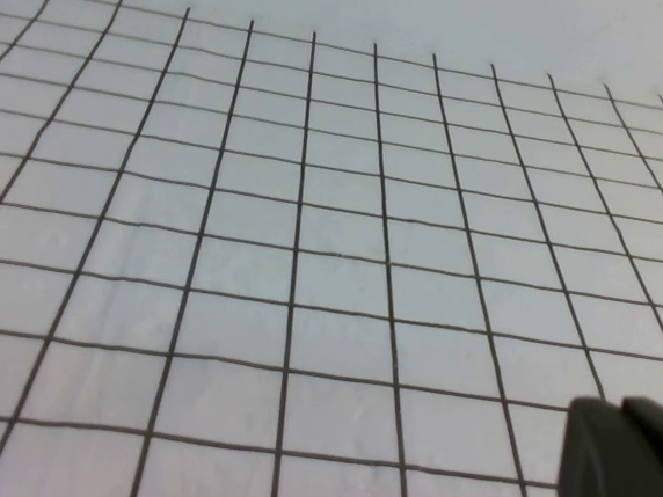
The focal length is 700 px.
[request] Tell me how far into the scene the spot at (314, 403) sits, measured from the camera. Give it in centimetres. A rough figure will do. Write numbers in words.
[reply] Thirty-one centimetres
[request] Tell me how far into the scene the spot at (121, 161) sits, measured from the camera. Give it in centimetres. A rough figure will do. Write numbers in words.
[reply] Forty centimetres
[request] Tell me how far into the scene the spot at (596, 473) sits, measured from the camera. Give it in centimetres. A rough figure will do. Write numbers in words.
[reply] Nine centimetres
